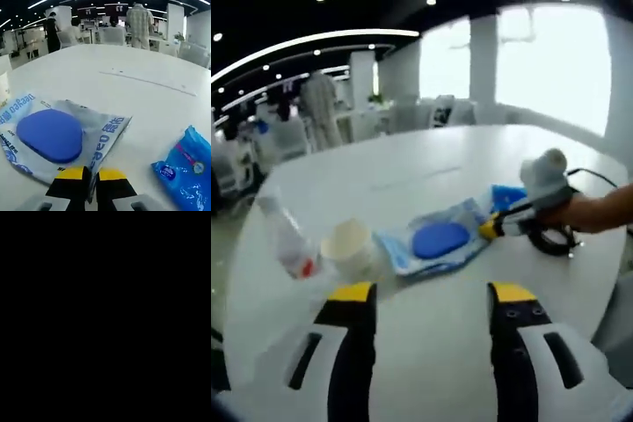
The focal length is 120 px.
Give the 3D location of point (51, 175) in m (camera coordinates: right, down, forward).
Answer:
(-0.053, 0.071, 0.099)

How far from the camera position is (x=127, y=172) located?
118mm

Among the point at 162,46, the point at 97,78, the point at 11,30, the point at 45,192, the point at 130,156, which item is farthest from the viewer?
the point at 11,30

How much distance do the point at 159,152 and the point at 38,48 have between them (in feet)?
16.63

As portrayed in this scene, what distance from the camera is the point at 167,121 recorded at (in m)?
0.19

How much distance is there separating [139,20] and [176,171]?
2552 millimetres

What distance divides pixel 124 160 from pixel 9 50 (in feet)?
18.88

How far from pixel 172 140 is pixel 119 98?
128 mm

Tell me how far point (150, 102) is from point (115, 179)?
7.13 inches

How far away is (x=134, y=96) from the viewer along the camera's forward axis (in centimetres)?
24.6

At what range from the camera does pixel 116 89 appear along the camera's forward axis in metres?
0.27

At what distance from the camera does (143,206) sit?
0.05 metres

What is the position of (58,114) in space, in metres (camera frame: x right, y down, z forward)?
(-0.069, 0.013, 0.169)

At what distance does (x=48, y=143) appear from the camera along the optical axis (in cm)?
12.9

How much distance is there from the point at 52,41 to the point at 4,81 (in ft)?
11.43

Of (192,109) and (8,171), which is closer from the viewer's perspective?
(8,171)

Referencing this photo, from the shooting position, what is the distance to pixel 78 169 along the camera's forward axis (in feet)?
0.30

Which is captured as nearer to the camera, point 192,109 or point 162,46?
point 192,109

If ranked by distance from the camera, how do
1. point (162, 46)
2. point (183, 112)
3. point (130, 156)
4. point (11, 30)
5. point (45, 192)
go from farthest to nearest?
1. point (11, 30)
2. point (162, 46)
3. point (183, 112)
4. point (130, 156)
5. point (45, 192)

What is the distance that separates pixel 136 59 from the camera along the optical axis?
0.51 metres

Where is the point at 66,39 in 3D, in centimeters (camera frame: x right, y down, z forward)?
(-86.1, -159.4, 246.8)

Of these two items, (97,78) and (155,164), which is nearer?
(155,164)

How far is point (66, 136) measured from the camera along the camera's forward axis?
0.14 m
